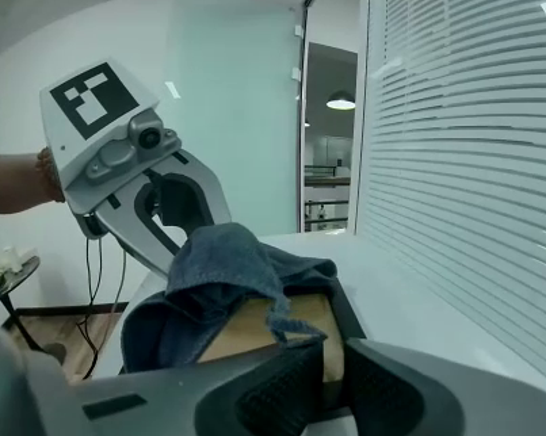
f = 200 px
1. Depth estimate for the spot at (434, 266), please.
32.9 cm
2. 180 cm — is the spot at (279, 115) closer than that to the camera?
yes
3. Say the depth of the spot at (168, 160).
17.9 cm
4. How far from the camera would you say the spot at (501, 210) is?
18.9 cm
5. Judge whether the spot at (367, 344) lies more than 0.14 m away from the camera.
no
